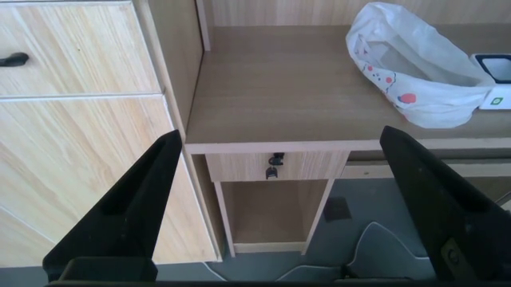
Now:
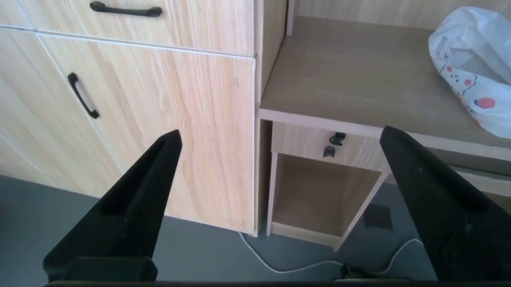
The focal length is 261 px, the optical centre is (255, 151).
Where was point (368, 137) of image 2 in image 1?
[307, 152]
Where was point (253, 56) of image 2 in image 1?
[161, 91]
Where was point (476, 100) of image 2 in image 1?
[399, 97]
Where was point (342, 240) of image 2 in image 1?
[307, 243]
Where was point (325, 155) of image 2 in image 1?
[268, 176]
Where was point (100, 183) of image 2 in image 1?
[22, 253]
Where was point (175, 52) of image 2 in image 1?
[63, 101]
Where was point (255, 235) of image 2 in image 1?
[219, 260]
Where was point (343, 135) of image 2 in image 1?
[282, 155]
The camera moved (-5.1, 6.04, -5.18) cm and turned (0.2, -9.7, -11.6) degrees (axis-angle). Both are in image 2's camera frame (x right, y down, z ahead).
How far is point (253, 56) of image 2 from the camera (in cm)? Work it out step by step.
In image 1: (161, 91)
Lens distortion: small
Without the rotation = (161, 91) rotated by (-0.2, 9.7, 11.6) degrees = (221, 82)
Shift in x = 221 - 253 = -32 px
Pixels from centre = 221 - 255 = -34 px
Depth = (focal length * move right - pixels from centre * move ahead) / shift = (261 * (-5.1) - (-34) * (-5.18)) / (-32) = (-1331.1 - 176.12) / (-32) = -1507.22 / (-32) = 47.1 cm
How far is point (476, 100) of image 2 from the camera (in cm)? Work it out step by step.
In image 1: (399, 97)
Lens distortion: small
Without the rotation = (399, 97) rotated by (-0.2, 9.7, 11.6) degrees = (472, 130)
Shift in y = 130 - 100 = 30 px
Pixels from centre = 130 - 151 = -21 px
Depth = (focal length * move down - pixels from centre * move ahead) / shift = (261 * 6.04 - (-21) * (-5.18)) / 30 = (1576.44 - 108.78) / 30 = 1467.66 / 30 = 48.9 cm
